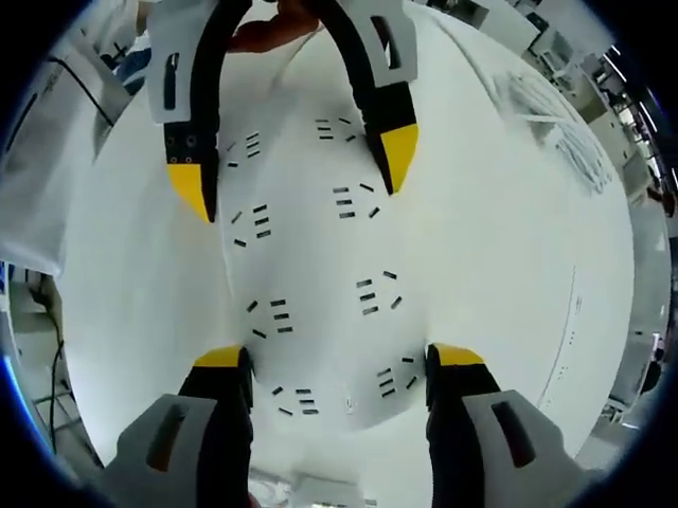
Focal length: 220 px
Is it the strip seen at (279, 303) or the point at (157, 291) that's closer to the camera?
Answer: The strip seen at (279, 303)
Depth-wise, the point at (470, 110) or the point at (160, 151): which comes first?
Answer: The point at (160, 151)
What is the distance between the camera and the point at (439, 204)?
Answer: 139 mm
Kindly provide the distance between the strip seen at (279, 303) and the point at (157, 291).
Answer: 105 mm
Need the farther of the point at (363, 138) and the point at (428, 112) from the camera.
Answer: The point at (428, 112)
